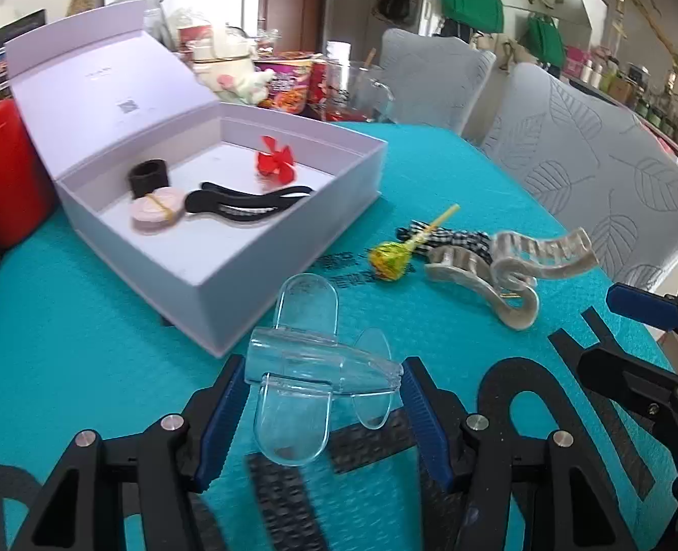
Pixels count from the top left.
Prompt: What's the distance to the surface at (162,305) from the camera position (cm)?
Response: 16.7 centimeters.

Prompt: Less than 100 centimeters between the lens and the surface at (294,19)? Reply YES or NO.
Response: NO.

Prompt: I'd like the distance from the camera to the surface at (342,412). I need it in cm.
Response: 15.0 centimeters.

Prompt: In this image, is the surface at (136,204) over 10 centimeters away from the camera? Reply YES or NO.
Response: YES.

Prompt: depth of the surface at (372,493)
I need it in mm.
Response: 121 millimeters.

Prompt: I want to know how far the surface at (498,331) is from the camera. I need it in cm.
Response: 20.0 centimeters.

